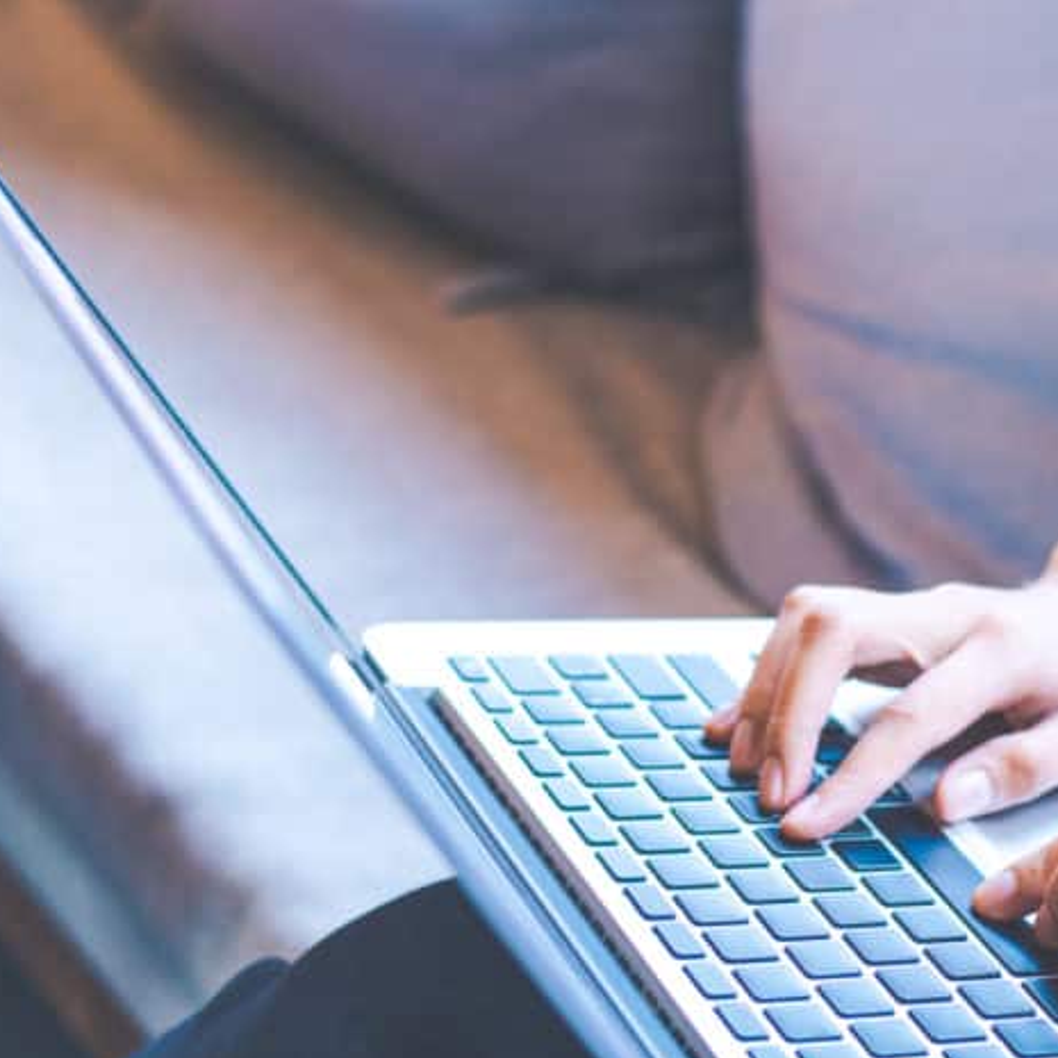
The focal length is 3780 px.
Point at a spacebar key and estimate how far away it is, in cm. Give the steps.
Pixel: (961, 888)
Endpoints: (888, 811), (1040, 972)
Size in pixels = √((1040 - 888)² + (972 - 811)²) = 221 px
Real size ≈ 5.9 cm
Distance = focal length · real size / size in pixels = 3780 · 5.9 / 221 = 100.9 cm
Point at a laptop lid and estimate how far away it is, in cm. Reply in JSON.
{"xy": [376, 715], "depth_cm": 100.3}
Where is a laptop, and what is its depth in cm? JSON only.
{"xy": [820, 945], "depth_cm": 95.2}
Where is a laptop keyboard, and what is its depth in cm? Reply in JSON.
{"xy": [836, 933], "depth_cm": 95.9}
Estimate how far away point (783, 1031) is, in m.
0.92
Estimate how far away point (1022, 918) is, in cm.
98.0
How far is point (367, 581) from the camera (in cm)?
140.7
